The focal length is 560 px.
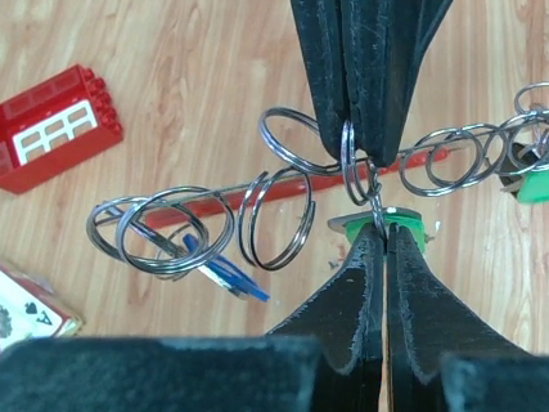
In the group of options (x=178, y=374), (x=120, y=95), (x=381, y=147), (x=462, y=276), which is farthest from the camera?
(x=120, y=95)

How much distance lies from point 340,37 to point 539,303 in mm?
325

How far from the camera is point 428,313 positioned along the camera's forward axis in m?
0.087

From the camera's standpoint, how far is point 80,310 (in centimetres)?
46.4

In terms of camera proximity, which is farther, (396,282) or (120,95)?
(120,95)

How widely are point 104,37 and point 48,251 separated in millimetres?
193

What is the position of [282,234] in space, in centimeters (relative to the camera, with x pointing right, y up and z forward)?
(0.8, -2.1, 43.2)

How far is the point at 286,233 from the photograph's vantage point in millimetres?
431

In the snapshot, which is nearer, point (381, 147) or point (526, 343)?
point (381, 147)

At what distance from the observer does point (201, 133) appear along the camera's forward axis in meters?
0.475

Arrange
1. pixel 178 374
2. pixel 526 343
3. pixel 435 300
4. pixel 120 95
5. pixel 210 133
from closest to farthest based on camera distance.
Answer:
pixel 178 374 → pixel 435 300 → pixel 526 343 → pixel 210 133 → pixel 120 95

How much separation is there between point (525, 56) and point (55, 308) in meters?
0.406

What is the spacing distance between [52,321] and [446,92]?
338mm

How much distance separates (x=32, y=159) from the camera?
475mm

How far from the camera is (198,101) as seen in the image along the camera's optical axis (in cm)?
48.4

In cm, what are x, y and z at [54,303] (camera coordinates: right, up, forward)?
(-15.8, -7.1, 45.8)

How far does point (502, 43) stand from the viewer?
1.375 ft

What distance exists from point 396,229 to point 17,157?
45.2 cm

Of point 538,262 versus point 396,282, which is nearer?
point 396,282

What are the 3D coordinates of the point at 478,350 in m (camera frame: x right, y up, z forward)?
(0.026, -0.019, 0.069)

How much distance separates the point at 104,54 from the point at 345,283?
47.6 cm

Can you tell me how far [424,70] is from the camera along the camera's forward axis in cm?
43.1

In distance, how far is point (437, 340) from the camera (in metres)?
0.076
